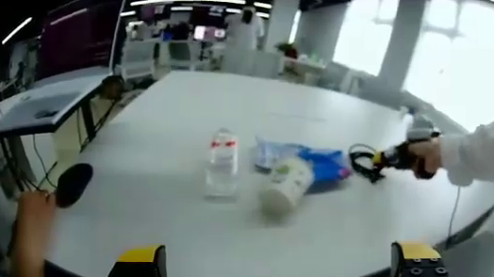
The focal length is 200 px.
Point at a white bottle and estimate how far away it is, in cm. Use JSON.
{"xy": [221, 172], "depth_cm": 33.2}
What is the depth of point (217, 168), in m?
0.333
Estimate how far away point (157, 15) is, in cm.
224.4
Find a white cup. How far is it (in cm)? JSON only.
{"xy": [292, 175], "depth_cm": 30.4}
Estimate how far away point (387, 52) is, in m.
2.593
